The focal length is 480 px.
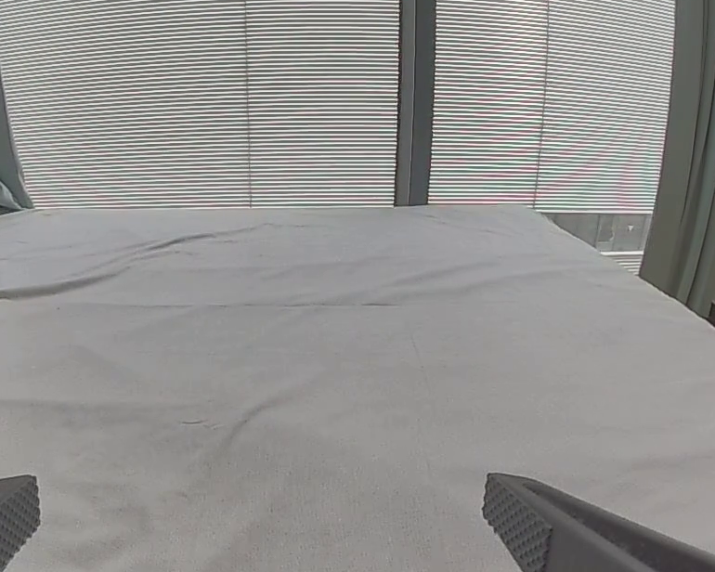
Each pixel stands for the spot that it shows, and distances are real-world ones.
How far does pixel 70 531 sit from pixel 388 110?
1437 mm

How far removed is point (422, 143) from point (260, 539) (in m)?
1.27

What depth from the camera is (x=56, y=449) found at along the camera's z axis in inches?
17.40

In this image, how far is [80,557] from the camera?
336 millimetres

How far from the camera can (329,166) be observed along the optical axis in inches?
60.07

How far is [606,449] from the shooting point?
50.4cm

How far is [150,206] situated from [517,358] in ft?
4.02

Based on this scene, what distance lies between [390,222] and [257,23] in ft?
2.39

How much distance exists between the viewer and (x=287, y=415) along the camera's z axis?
1.768 ft

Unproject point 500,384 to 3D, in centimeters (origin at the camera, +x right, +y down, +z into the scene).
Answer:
(18.4, 12.6, 61.7)

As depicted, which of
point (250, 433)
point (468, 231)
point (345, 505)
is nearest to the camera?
point (345, 505)

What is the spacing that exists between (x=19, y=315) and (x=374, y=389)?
59.3cm

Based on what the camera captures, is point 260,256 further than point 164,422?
Yes

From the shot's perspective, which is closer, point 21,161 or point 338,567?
point 338,567

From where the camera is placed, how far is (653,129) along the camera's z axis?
1.54 metres

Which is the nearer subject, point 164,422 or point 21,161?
point 164,422

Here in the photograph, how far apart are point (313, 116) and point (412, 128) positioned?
0.31 m

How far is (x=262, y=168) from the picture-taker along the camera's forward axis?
1.48 meters

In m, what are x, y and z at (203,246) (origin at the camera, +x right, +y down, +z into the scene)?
(-0.349, -0.088, 1.059)

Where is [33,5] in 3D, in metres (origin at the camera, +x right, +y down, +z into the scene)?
(-0.978, -0.871, 1.117)

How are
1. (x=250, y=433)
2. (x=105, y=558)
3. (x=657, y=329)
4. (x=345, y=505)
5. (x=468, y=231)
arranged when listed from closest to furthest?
(x=105, y=558)
(x=345, y=505)
(x=250, y=433)
(x=657, y=329)
(x=468, y=231)

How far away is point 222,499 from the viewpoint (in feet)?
1.38

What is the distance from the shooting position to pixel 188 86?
133.3 cm
